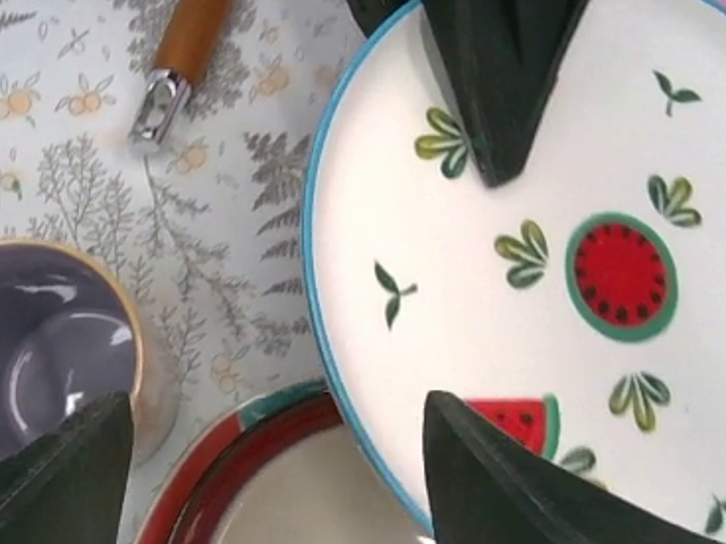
### please estimate depth for the surface at (476, 503)
Use centimetres.
11.0 centimeters

### Depth estimate for the surface at (429, 267), please. Use centimetres.
22.7 centimeters

### In this photo, does the surface at (697, 541) lie less than 20 centimeters from the point the shot was taken from?
Yes

### Report the depth value at the surface at (677, 310). Use centimetres.
25.2 centimeters

### I'd like the distance from the camera to the surface at (665, 261). Use centimetres.
25.5 centimeters

